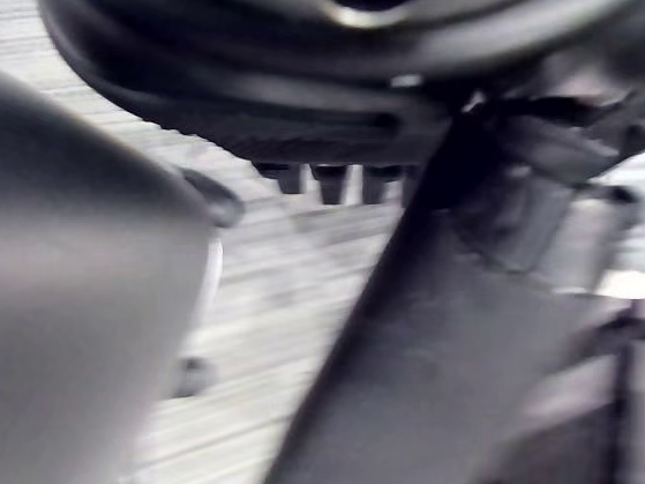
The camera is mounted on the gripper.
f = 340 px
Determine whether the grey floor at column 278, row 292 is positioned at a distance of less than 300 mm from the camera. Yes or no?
No
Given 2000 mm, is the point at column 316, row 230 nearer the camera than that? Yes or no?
Yes
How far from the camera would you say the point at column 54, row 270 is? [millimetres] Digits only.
100
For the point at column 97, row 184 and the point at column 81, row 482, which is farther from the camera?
point at column 97, row 184
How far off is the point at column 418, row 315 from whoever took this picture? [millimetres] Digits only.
64
